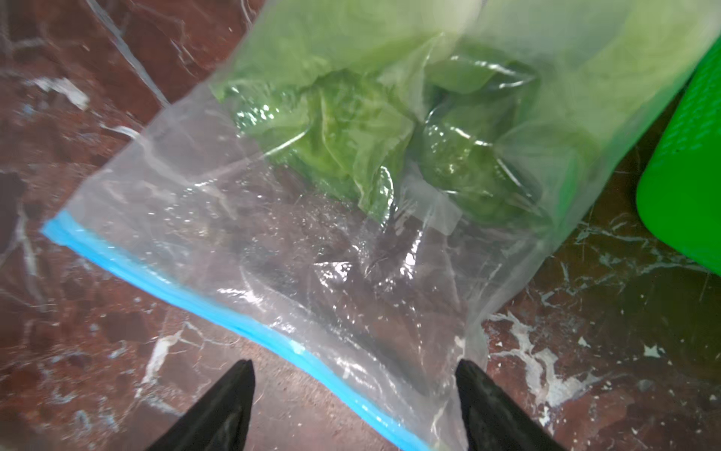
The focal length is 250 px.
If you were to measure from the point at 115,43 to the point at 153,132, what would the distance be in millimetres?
78

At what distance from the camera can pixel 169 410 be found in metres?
0.187

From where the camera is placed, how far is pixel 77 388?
18.9cm

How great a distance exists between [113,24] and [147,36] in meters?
0.030

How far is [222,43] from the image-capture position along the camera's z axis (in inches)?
7.98

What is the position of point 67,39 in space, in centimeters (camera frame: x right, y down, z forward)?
(-23.1, -14.3, 20.5)

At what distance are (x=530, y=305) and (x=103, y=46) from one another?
0.386m

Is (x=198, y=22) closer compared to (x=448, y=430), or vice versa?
(x=448, y=430)

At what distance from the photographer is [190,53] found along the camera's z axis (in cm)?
20.3

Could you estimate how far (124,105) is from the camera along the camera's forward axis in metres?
0.201

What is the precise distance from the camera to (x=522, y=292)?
0.620 feet

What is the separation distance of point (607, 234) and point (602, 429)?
0.132 metres

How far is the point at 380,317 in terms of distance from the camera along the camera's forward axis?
18.7cm

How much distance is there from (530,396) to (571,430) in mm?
36

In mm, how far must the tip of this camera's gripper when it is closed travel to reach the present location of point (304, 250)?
106

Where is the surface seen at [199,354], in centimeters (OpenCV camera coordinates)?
(-11.4, 8.8, 18.9)

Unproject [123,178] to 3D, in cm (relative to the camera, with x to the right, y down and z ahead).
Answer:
(-17.9, -3.6, 19.8)

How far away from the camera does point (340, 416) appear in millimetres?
185

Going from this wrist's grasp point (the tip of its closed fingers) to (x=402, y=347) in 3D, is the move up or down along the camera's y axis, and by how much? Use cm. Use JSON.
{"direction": "down", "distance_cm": 3.1}

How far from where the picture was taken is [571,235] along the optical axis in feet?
0.626

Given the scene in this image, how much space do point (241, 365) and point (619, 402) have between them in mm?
263

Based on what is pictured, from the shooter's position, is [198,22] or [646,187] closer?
[646,187]

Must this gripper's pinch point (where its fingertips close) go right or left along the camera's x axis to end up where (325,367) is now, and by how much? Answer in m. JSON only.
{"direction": "left", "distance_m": 0.020}

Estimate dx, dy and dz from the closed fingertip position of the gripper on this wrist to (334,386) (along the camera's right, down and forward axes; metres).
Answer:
(-0.013, 0.056, 0.087)
